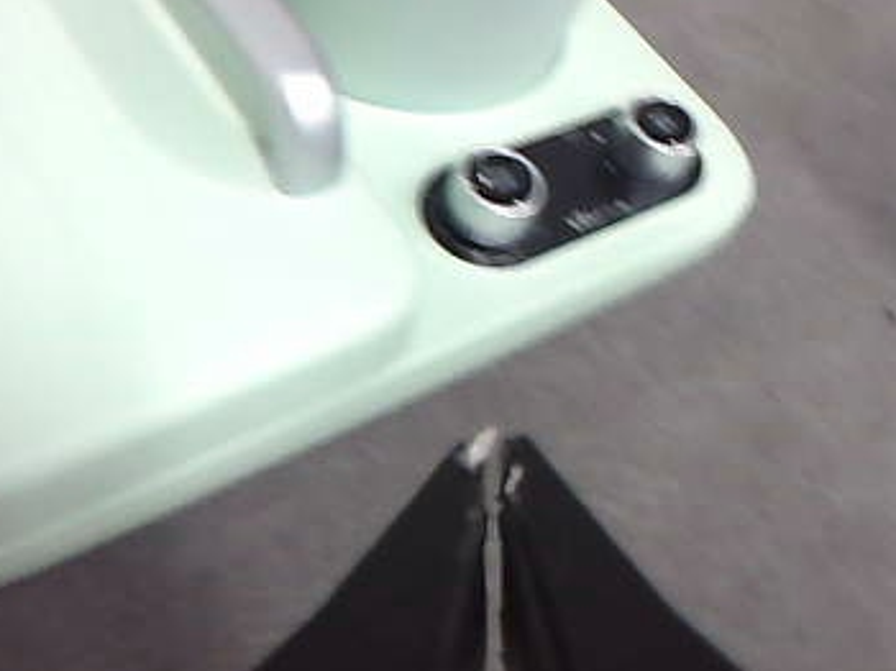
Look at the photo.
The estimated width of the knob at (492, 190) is 1.5 inches.
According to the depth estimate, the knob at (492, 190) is 16.2 inches from the camera.
